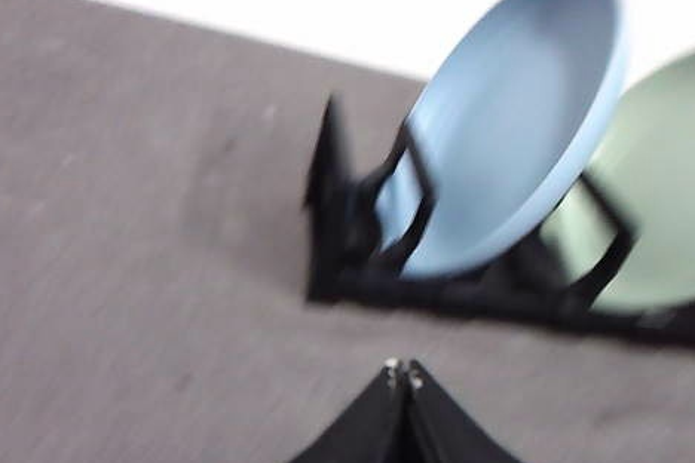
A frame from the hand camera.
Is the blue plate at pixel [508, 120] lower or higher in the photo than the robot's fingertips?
higher

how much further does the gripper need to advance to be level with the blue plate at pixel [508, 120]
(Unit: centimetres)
31.5 centimetres

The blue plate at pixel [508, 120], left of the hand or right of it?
right

